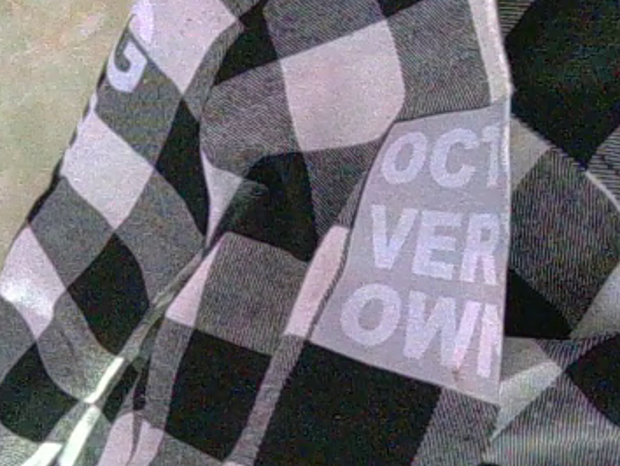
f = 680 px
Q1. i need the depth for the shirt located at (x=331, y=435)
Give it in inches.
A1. Its depth is about 6.4 in.

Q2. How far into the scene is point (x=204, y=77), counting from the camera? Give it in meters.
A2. Maybe 0.230 m.

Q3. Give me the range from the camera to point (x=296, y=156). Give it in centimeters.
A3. It's roughly 21.5 cm from the lens.

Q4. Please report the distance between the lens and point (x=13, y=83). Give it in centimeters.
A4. It's about 32.3 cm away.

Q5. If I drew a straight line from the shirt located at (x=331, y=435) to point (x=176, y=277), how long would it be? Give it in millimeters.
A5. approx 113 mm

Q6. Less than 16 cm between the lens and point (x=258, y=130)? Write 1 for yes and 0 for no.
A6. 0

